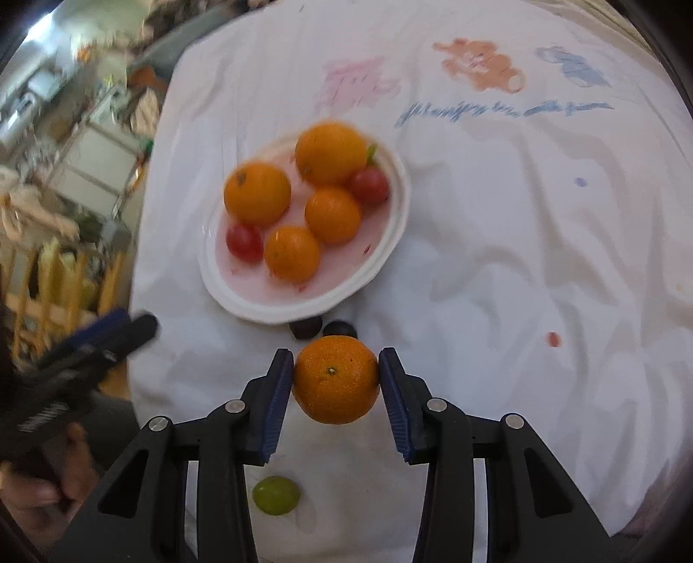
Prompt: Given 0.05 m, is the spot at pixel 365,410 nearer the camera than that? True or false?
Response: False.

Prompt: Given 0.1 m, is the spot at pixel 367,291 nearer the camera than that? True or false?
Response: False.

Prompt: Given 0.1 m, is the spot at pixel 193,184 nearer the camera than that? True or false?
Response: False.

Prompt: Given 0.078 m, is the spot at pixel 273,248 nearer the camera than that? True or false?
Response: False.

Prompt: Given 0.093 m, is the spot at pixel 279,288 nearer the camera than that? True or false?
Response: False.

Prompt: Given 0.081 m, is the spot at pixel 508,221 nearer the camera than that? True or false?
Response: False.

